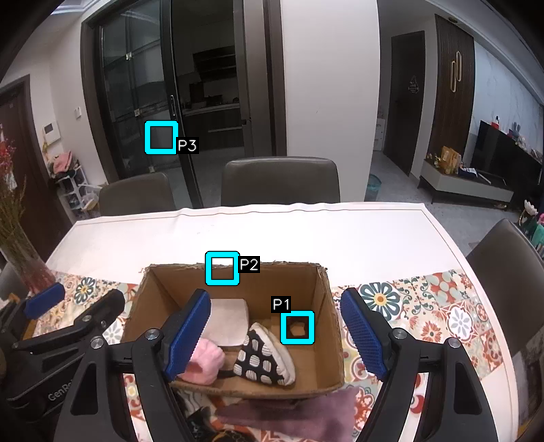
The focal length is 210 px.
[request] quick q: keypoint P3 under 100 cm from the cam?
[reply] No
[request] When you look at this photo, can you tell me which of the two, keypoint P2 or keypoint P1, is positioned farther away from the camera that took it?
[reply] keypoint P1
